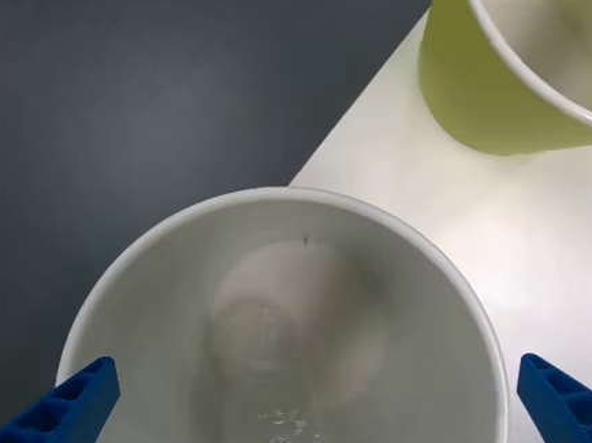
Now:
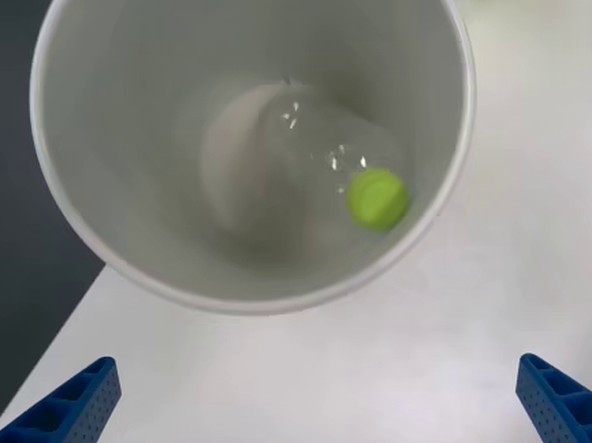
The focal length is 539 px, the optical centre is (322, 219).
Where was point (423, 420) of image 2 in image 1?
out of view
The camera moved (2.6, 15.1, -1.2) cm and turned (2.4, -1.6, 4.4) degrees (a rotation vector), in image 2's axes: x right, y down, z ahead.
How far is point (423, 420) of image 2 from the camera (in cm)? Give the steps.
Match in image 1: out of view, so can't triangulate
Depth by eye: about 45.8 cm
